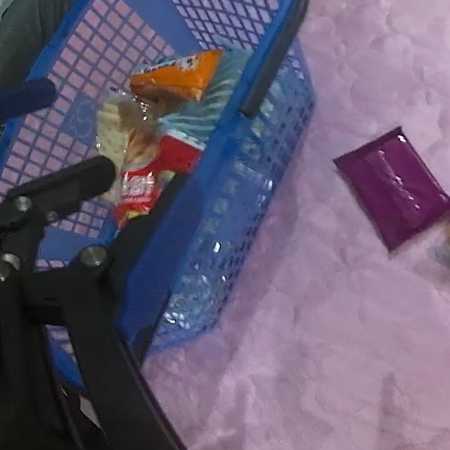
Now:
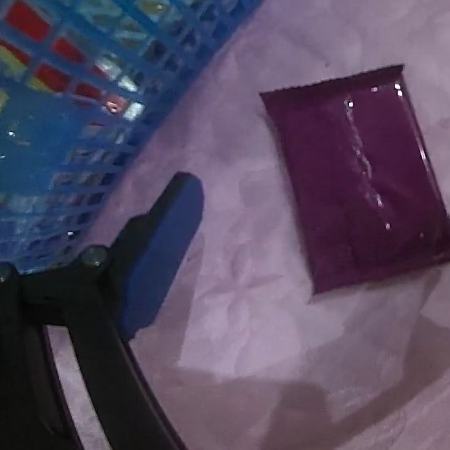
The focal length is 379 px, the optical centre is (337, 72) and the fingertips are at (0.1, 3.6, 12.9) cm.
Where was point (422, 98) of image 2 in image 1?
[415, 140]
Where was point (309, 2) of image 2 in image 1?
[340, 105]
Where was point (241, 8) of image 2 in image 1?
[306, 117]
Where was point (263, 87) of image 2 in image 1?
[333, 156]
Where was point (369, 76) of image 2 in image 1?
[385, 136]
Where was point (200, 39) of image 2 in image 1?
[291, 139]
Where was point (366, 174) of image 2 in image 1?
[399, 184]
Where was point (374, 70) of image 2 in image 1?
[387, 133]
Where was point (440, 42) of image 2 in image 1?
[417, 108]
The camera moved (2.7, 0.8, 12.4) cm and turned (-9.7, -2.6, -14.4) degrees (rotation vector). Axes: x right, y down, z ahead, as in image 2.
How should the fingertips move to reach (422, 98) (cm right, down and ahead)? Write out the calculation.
Match in image 1: (415, 140)
Lens distortion: small
Without the rotation = (415, 140) rotated by (9.7, 2.6, 14.4) degrees = (420, 95)
Disparity in y = 95 − 98 = -3 px, too small to triangulate
Estimated depth ≈ 13.9 cm
Right of the camera = (x − centre x) × depth ÷ focal length = (422 − 337) × 13.9 ÷ 379 = 3.1 cm
Down from the camera = (y − centre y) × depth ÷ focal length = (98 − 72) × 13.9 ÷ 379 = 1.0 cm
Offset = (right, down, depth) − fingertips = (3.1, 1.0, 13.9) − (0.1, 3.6, 12.9) = (3.0, -2.6, 1.0) cm
Between the fingers? no
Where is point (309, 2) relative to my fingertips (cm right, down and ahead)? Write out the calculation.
Match in image 1: (340, 105)
Lens distortion: small
Without the rotation = (340, 105) rotated by (9.7, 2.6, 14.4) degrees = (357, 43)
Disparity in x = 357 − 309 = 48 px
Pixels from centre = 357 − 337 = 20 px
Depth = (focal length × move right − pixels from centre × move ahead) ÷ disparity = (379 × 2.7 − 20 × 12.4) ÷ 48 = (1023.3 − 248) ÷ 48 = 775.3 ÷ 48 = 16.2 cm
Right of the camera = (x − centre x) × depth ÷ focal length = (309 − 337) × 16.2 ÷ 379 = -1.2 cm
Down from the camera = (y − centre y) × depth ÷ focal length = (2 − 72) × 16.2 ÷ 379 = -3.0 cm
Offset = (right, down, depth) − fingertips = (-1.2, -3.0, 16.2) − (0.1, 3.6, 12.9) = (-1.3, -6.6, 3.3) cm
Between the fingers? no
